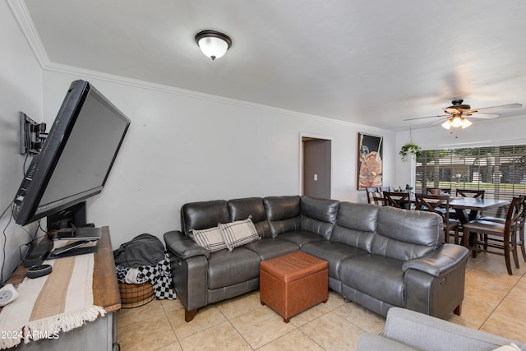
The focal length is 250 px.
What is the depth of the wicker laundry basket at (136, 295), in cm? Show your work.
Edges: (120, 295), (154, 295)
Actual size ≈ 34.4 cm
Size in the image = 154 − 120 = 34 px
Distance from the camera = focal length × actual size / size in the image = 250 × 34.4 / 34 = 252.9 cm
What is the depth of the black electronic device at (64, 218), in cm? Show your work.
Edges: (46, 219), (86, 213)
Actual size ≈ 38.9 cm
Size in the image = √((86 − 46)² + (219 − 213)²) = 40 px
Distance from the camera = focal length × actual size / size in the image = 250 × 38.9 / 40 = 243.1 cm
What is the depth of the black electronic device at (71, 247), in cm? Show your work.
Edges: (51, 252), (93, 241)
Actual size ≈ 29.8 cm
Size in the image = √((93 − 51)² + (252 − 241)²) = 43 px
Distance from the camera = focal length × actual size / size in the image = 250 × 29.8 / 43 = 173.3 cm
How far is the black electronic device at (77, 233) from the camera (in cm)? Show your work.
Edges: (54, 234), (101, 233)
Actual size ≈ 35.4 cm
Size in the image = √((101 − 54)² + (234 − 233)²) = 47 px
Distance from the camera = focal length × actual size / size in the image = 250 × 35.4 / 47 = 188.3 cm
